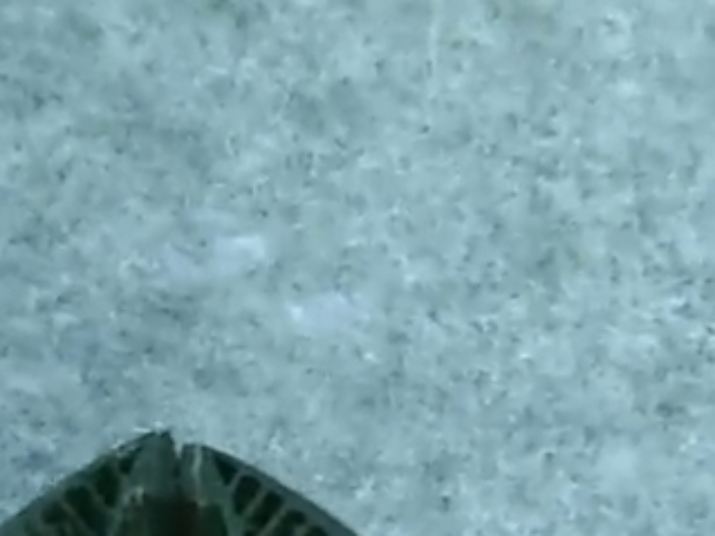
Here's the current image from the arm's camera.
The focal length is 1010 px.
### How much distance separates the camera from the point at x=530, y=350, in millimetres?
It's 152 mm away.

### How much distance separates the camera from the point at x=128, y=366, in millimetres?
It's 139 mm away.

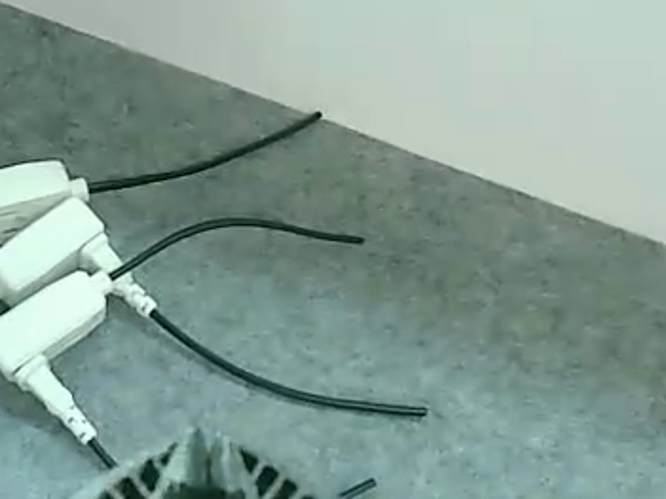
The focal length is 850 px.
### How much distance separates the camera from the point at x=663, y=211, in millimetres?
It's 429 mm away.

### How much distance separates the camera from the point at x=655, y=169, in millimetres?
It's 409 mm away.

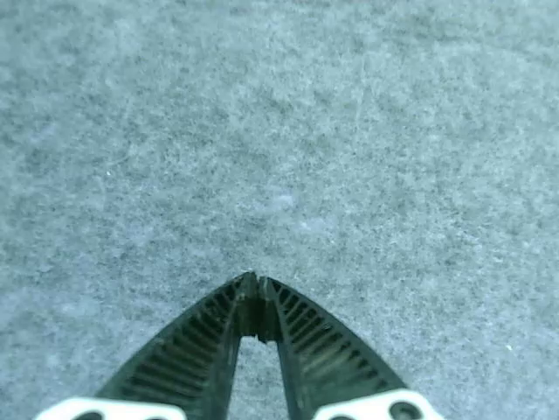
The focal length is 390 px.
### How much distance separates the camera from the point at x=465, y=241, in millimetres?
It's 152 mm away.

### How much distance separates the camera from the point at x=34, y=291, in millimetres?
It's 132 mm away.

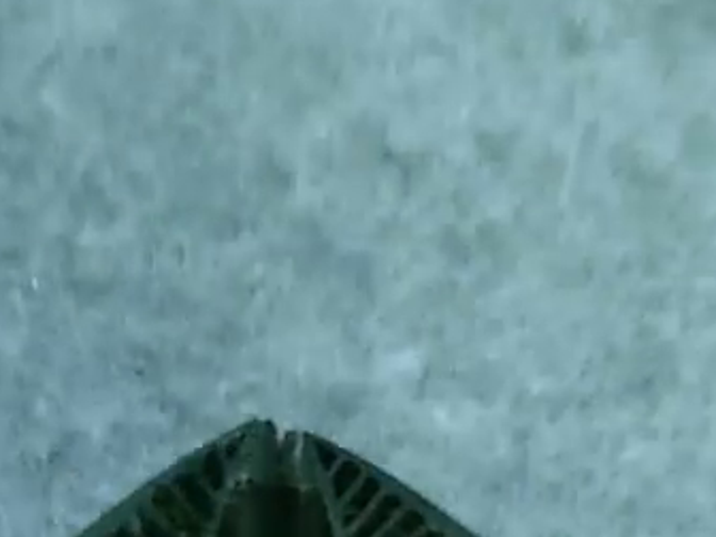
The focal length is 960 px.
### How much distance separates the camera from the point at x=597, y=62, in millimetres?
It's 180 mm away.

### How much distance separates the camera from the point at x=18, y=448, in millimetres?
It's 158 mm away.

